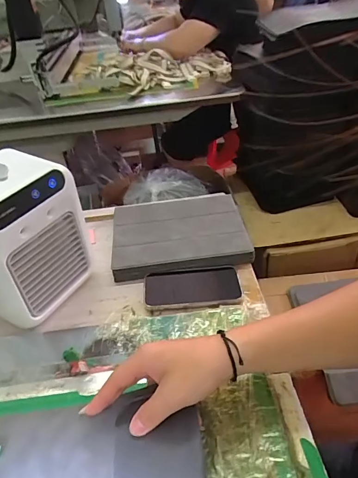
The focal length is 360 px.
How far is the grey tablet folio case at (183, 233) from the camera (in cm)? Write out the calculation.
Endpoints: (111, 256), (249, 236)
True span: about 25.2 cm
Span in pixels = sqrt((249 - 111)^2 + (256 - 236)^2) = 139 px
Depth = focal length * true span / span in pixels = 360 * 25.2 / 139 = 65.3 cm
